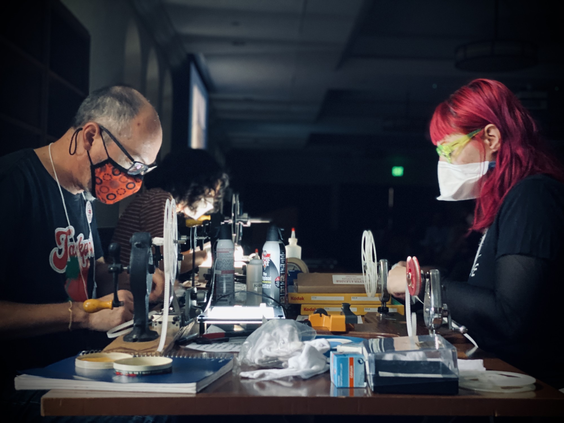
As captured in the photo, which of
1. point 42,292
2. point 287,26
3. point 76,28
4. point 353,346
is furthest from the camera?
point 287,26

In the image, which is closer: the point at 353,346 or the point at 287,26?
the point at 353,346

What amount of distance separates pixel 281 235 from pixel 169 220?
712 millimetres

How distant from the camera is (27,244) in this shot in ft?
5.38

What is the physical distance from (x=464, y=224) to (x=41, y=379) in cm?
815

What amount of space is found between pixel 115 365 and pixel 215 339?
34 cm

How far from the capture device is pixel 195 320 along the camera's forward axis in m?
1.47

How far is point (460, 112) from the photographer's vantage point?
1477 millimetres

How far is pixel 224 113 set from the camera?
938 cm

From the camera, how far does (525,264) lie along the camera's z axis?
120cm

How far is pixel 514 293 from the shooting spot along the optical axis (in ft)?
3.93

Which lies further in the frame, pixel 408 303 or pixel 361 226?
pixel 361 226

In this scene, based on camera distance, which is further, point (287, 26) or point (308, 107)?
point (308, 107)

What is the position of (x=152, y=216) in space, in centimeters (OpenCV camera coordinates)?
(-69, 2, 276)

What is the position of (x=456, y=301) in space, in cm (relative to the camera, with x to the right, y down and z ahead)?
(44, 23, 129)

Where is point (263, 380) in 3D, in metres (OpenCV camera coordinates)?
(-0.04, 0.33, 1.02)

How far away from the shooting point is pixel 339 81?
279 inches

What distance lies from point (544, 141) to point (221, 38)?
4.50 m

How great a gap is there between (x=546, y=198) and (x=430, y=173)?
12.7 metres

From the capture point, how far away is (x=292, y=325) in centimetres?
117

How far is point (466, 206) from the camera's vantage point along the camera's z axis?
989 cm

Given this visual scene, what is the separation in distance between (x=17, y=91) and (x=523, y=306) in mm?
2056

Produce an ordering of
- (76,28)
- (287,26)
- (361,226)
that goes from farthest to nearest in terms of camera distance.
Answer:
1. (361,226)
2. (287,26)
3. (76,28)
